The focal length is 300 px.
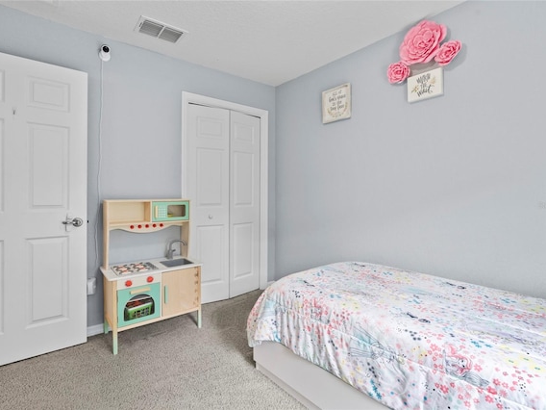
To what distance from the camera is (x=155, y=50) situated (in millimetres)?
2746

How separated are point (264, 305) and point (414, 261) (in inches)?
51.0

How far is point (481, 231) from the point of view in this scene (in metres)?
2.04

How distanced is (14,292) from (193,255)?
1.44 meters

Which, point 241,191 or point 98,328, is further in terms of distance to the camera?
point 241,191

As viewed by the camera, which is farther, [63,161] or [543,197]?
[63,161]

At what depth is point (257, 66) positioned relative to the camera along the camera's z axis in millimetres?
3113

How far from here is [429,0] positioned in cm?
207

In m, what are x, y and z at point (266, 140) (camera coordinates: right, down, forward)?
(-0.08, -0.79, 3.61)

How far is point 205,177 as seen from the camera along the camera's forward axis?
10.3 feet

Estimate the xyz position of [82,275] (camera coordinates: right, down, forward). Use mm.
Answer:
(-1495, 553, 2281)

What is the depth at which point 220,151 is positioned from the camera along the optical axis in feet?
10.6

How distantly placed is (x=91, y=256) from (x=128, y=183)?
692 mm

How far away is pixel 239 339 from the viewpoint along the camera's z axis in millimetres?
2439

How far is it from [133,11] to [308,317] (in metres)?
2.44

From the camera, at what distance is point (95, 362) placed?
2.05m

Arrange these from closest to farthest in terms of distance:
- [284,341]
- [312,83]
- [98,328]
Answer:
[284,341] < [98,328] < [312,83]

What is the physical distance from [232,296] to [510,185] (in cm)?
274

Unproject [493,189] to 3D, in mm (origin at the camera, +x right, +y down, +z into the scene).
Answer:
(1441, -104, 1979)

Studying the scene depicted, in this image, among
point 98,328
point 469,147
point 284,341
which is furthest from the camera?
point 98,328

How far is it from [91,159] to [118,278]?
1046mm

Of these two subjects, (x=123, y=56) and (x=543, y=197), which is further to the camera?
(x=123, y=56)

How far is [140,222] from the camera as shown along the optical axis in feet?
8.24
